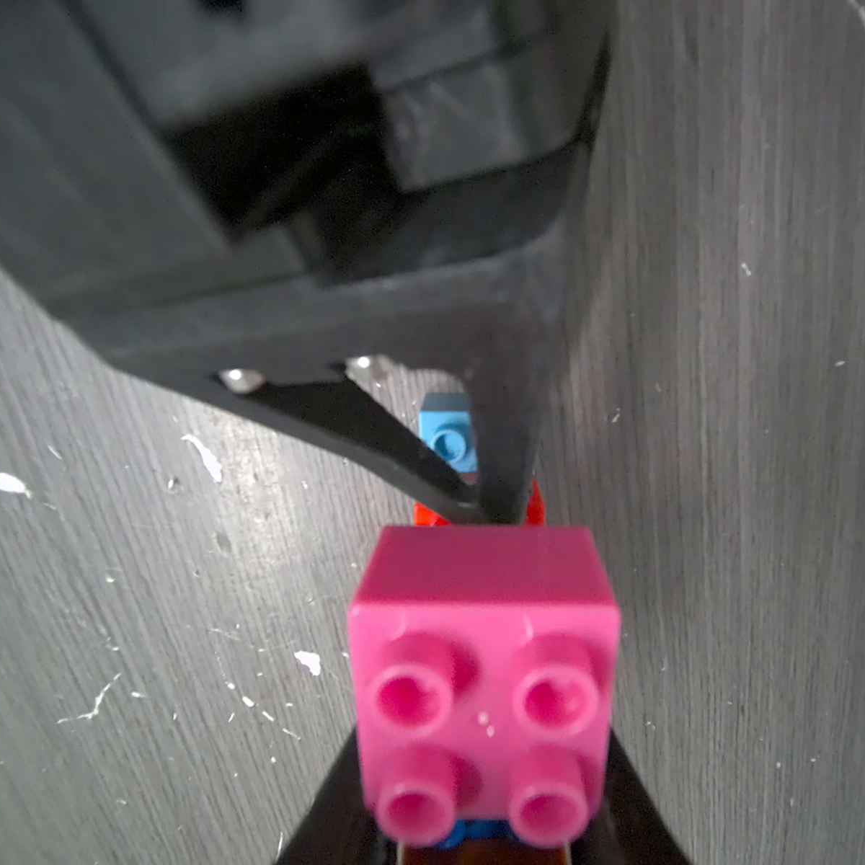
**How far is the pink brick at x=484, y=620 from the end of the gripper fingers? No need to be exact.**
2 in

